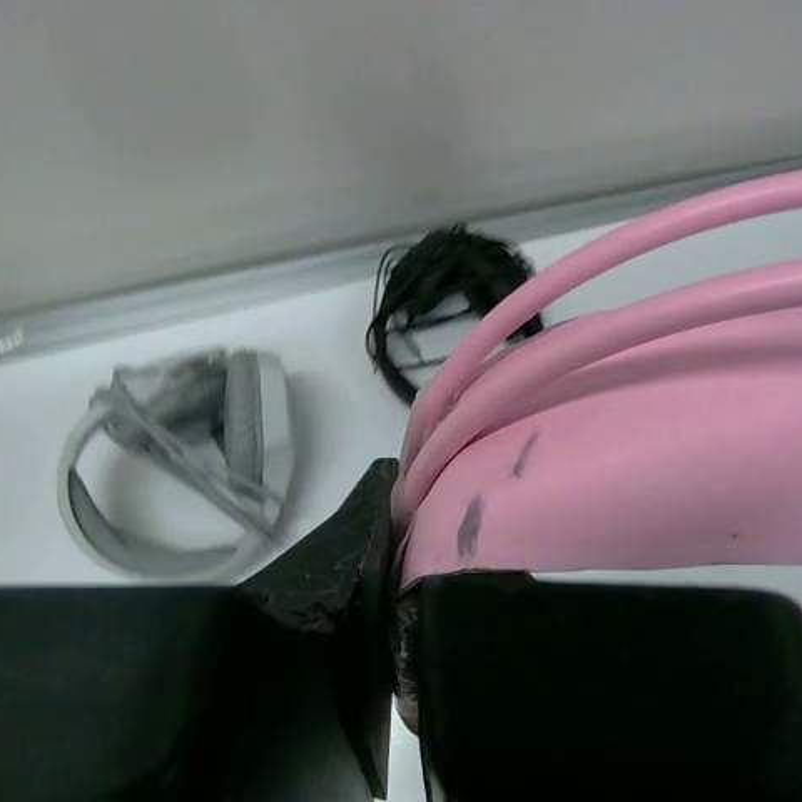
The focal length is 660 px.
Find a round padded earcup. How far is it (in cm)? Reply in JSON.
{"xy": [241, 426], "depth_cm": 49.8}
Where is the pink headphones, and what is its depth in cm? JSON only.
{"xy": [717, 421], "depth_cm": 7.8}
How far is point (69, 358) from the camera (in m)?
0.629
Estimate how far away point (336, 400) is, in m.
0.611
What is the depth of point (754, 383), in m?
0.079
